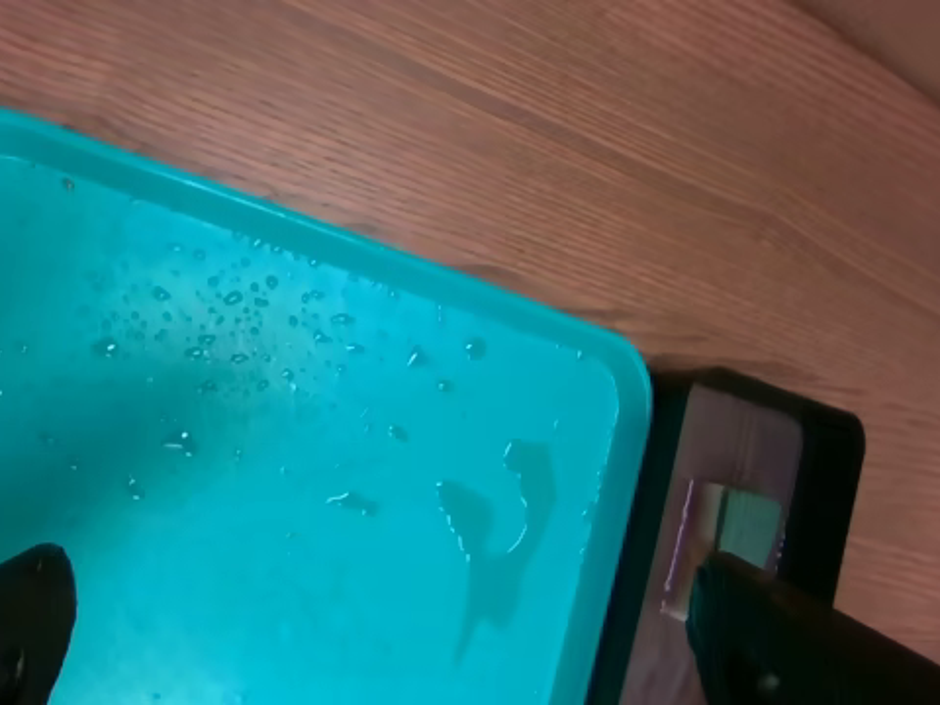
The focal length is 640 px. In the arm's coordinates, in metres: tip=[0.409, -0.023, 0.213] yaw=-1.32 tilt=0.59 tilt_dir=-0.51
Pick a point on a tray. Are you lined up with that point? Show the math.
Tray: at (130, 371)
Going straight down, the gripper lands at: (181, 409)
Gap right in the image ≈ -0.021 m
Gap up in the image ≈ 0.018 m
Image right, in the arm's axes = (cos(yaw), sin(yaw)) = (cos(-1.32), sin(-1.32)) = (0.248, -0.969)
Image up, in the arm's axes = (-sin(yaw), cos(yaw)) = (0.969, 0.248)
Move = gap right × image right + gap up × image up = -0.021 × (0.248, -0.969) + 0.018 × (0.969, 0.248) = (0.012, 0.025) m
Goal = tip + move = (0.409, -0.023) + (0.012, 0.025) = (0.421, 0.002) m
Distance to move = √(0.012² + 0.025²) = 0.028 m
Lined up (within 0.02 m)? 0.028 ≥ 0.02, so no
